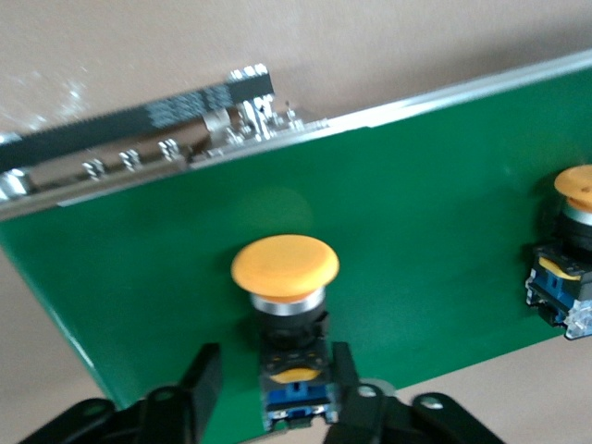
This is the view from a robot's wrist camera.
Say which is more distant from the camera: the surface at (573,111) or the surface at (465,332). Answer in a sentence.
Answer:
The surface at (465,332) is farther.
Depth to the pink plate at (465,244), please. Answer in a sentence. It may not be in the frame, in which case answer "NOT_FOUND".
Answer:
NOT_FOUND
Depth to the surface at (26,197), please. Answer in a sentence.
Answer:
The depth is 13.1 centimeters.
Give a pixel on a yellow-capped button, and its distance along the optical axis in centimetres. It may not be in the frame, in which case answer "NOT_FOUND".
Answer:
(284,319), 13.8 centimeters
